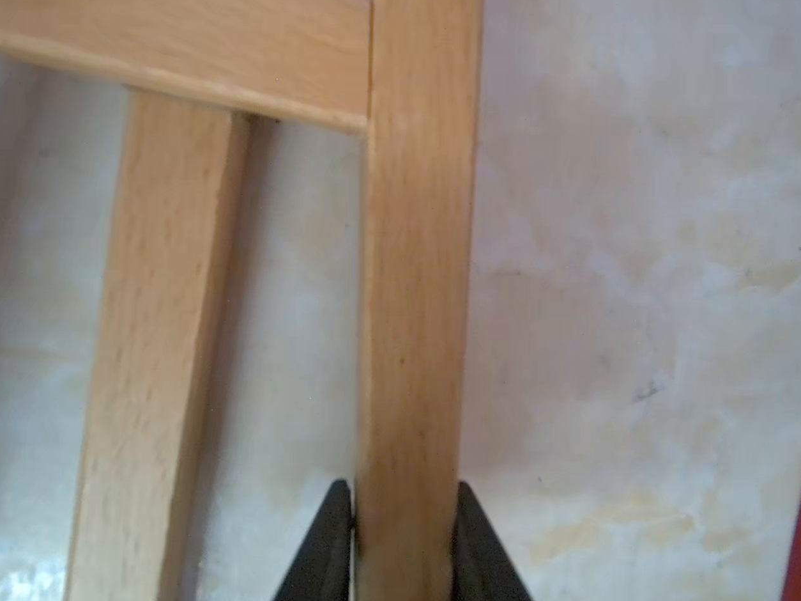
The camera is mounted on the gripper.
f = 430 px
Work out how far the gripper fingertips are from the light wooden easel. Round it. Reply in plain English. Straight-line range from the fingertips to the light wooden easel: 0.09 metres.
